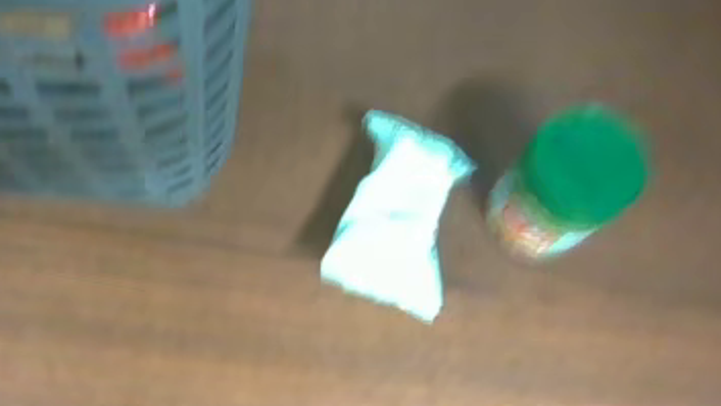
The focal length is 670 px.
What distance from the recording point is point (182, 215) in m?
0.433

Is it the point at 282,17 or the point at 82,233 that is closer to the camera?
the point at 82,233

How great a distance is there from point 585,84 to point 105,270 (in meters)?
0.366

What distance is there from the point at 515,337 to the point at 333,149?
173 millimetres

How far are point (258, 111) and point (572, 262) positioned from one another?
23.7 centimetres

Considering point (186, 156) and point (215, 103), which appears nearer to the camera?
point (215, 103)

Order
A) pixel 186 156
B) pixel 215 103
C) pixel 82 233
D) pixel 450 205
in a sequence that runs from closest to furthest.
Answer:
pixel 215 103 < pixel 186 156 < pixel 82 233 < pixel 450 205

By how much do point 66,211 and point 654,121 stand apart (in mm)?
419

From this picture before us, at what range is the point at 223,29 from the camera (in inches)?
9.90

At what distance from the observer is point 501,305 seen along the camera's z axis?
0.441 metres

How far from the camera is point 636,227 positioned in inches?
18.77

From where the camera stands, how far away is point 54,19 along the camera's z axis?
0.198m

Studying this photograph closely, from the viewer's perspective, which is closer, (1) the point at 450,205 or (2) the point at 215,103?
(2) the point at 215,103

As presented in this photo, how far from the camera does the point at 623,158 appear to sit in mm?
391

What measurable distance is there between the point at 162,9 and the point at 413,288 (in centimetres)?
25.2

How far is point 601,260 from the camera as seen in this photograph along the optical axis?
1.521 feet

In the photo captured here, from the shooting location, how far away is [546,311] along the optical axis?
0.445 metres

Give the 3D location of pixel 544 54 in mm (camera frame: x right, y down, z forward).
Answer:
(133, -109, 521)

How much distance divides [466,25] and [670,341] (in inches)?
10.34

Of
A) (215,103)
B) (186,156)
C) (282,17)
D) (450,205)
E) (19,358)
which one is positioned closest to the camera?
(215,103)

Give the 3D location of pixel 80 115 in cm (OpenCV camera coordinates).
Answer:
(-11.7, -3.7, 26.7)

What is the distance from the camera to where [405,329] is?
1.398 feet

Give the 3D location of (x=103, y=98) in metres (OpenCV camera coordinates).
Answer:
(-0.102, -0.041, 0.253)
